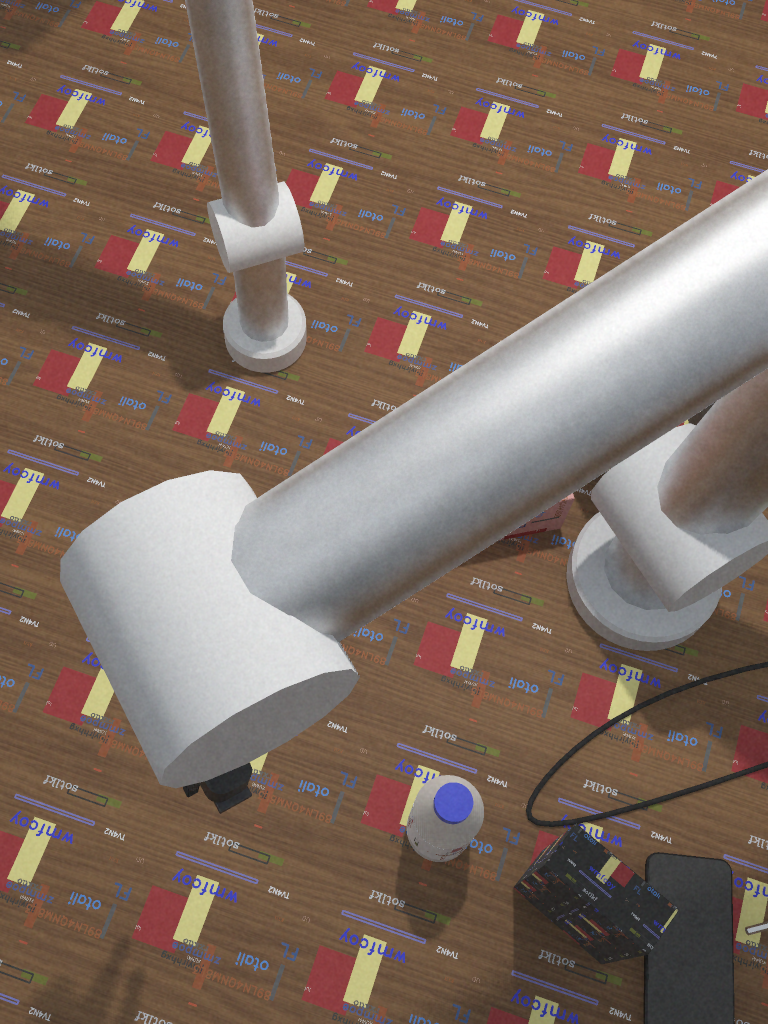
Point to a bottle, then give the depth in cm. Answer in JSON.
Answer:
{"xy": [444, 818], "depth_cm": 90.4}

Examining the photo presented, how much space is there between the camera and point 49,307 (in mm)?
1228

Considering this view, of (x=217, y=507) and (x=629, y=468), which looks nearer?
(x=217, y=507)

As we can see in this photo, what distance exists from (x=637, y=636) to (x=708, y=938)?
26.3 cm

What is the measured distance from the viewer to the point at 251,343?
1181mm

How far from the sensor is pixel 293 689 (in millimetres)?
540

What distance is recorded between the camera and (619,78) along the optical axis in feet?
4.543

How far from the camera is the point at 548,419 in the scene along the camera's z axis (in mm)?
547

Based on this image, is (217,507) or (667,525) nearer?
(217,507)

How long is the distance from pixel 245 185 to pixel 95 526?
504mm

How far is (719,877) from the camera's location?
1021 millimetres

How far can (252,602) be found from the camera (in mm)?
548

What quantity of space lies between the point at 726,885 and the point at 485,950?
0.709 ft

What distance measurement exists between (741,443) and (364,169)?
2.098 ft

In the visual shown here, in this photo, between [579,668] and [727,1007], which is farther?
[579,668]

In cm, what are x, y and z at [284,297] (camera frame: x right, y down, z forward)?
(-9.6, -20.7, 113.7)

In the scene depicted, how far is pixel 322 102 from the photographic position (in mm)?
1352

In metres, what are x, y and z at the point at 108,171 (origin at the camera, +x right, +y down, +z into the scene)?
(-0.303, -0.375, 1.300)
